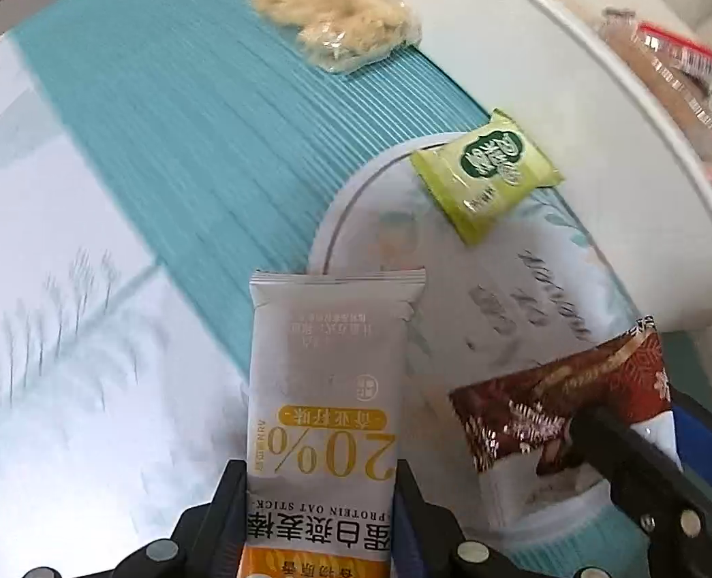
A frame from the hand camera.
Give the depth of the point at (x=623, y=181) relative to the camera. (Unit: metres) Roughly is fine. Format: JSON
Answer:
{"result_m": 0.18}
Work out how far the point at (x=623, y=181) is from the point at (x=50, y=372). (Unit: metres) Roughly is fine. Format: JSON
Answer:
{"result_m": 0.28}
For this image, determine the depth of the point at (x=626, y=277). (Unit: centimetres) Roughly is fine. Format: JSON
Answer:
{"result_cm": 21}
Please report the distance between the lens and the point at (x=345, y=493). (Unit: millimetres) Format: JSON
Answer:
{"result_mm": 95}
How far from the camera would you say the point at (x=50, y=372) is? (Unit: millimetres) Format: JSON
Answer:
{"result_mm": 133}
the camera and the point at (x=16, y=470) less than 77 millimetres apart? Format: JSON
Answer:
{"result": false}
